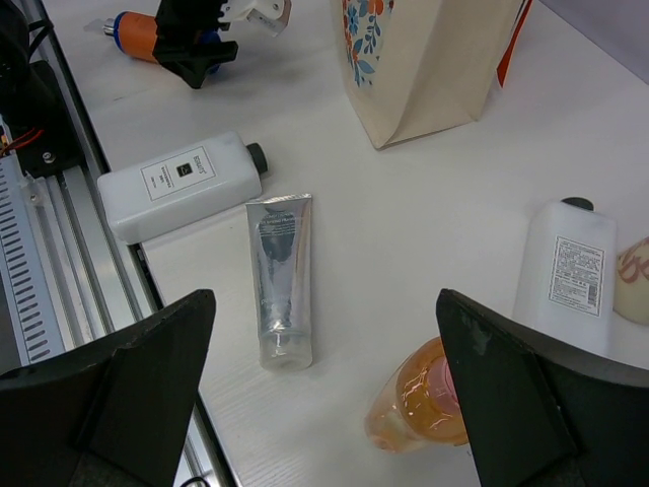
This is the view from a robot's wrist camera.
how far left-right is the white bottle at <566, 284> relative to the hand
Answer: It's 22.9 centimeters right.
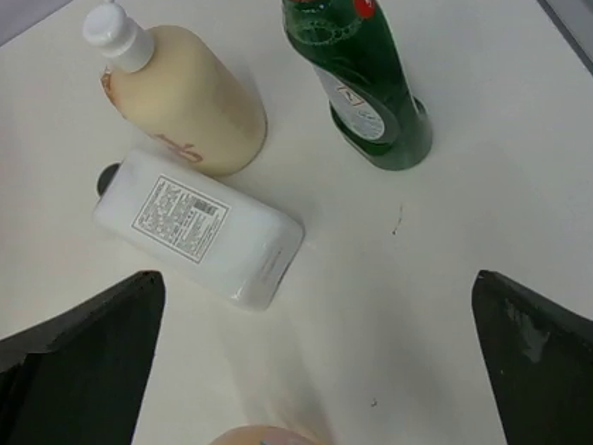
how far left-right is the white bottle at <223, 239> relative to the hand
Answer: It's 6.9 centimeters left.
